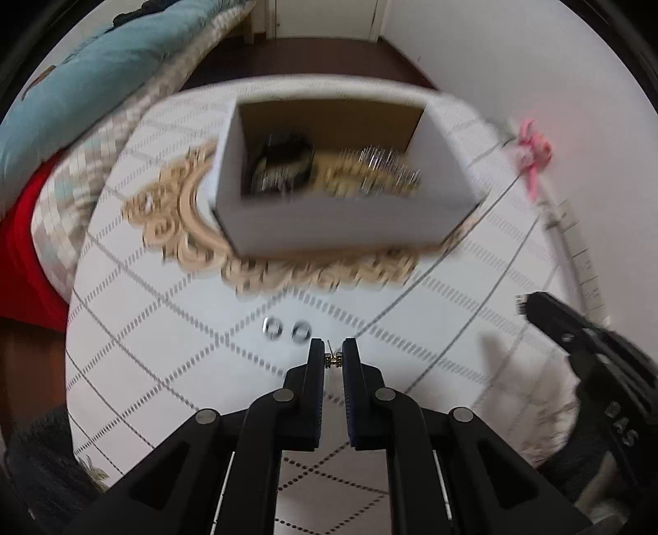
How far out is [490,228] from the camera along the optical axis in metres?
0.230

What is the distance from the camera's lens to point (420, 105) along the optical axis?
187mm

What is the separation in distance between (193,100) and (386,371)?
16.86 inches

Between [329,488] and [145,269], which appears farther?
[145,269]

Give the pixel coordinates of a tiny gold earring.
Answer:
(332,359)

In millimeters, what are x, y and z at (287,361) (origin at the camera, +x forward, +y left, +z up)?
(169, 31, -57)

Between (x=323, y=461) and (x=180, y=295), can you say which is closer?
(x=323, y=461)

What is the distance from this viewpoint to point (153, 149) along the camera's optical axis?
0.227 m

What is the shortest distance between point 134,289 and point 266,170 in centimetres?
16.4

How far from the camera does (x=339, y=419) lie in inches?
6.25

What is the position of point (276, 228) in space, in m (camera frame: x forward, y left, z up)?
(0.158, 0.035, 0.033)

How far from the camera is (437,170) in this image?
0.648 ft

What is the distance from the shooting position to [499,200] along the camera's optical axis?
24.8 cm

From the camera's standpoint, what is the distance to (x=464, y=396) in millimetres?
170

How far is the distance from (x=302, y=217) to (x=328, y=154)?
0.123m

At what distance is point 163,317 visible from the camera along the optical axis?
168 mm

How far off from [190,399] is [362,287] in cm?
15.8

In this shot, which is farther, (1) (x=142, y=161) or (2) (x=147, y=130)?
(2) (x=147, y=130)
